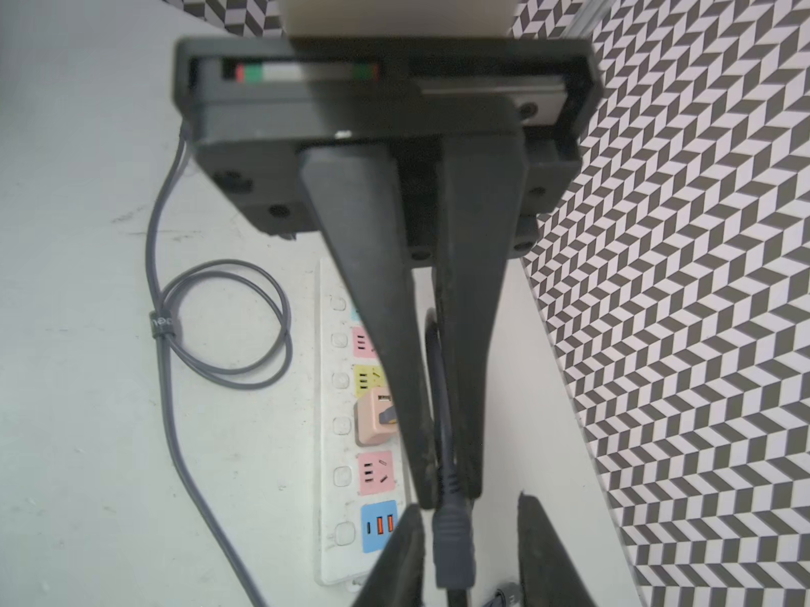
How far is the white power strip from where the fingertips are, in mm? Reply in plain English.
Looks like 279 millimetres.
